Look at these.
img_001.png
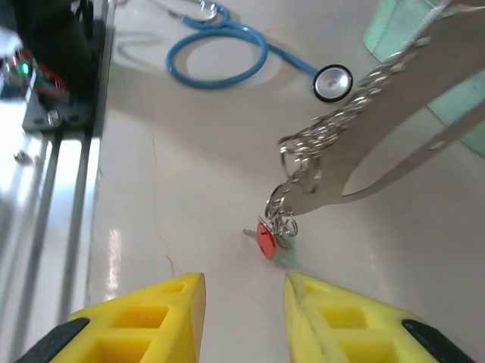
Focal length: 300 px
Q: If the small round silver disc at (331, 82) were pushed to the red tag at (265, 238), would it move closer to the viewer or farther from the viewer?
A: closer
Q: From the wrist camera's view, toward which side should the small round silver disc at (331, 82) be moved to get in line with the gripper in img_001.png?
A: left
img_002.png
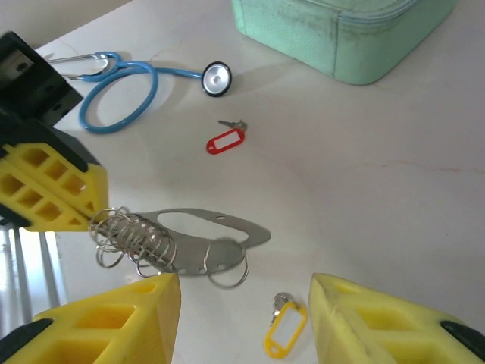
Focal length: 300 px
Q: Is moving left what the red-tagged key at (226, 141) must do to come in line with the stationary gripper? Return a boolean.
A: false
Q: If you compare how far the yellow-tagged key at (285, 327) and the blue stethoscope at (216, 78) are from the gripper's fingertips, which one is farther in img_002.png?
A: the blue stethoscope
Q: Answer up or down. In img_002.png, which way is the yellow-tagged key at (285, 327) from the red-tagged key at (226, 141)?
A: down
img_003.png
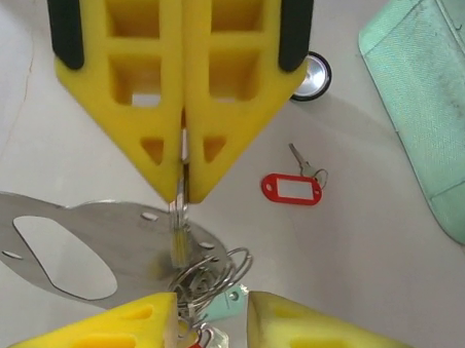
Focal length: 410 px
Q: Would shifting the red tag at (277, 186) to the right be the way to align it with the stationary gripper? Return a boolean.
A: false
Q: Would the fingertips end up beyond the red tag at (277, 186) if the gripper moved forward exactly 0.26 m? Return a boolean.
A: true
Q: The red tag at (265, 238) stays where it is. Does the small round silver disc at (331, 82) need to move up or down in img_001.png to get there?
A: down
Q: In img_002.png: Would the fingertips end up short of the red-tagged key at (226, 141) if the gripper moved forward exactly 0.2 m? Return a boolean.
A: true
